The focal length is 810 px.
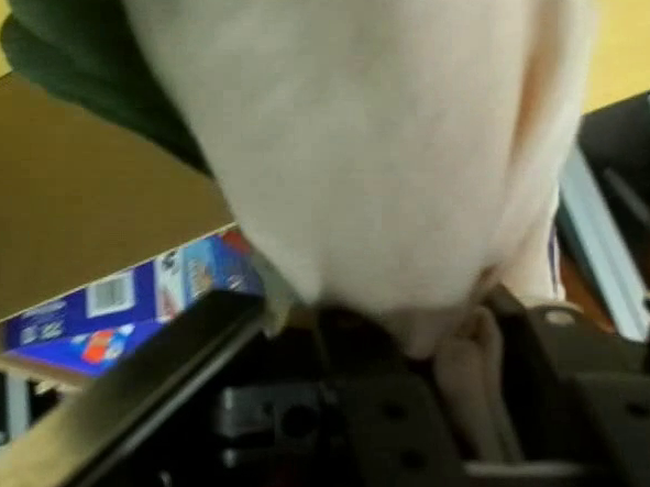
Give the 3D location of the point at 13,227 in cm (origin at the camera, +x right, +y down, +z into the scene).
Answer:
(-27.0, -1.4, 68.5)

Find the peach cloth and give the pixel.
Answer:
(364,62)

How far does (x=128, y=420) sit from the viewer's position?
0.10m

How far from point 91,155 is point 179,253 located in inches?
4.57

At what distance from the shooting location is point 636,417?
0.10 m

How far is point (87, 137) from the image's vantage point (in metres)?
0.69

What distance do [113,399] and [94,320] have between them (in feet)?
2.05

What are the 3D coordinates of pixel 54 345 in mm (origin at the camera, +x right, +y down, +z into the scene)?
(-244, 92, 719)

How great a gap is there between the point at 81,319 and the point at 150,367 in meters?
0.62

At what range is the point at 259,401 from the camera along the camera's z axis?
0.389 feet

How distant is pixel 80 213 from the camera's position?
658 mm

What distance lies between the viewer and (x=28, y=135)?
28.52 inches

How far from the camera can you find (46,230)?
668mm

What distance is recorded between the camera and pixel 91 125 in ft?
2.28

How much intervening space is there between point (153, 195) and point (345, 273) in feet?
1.70
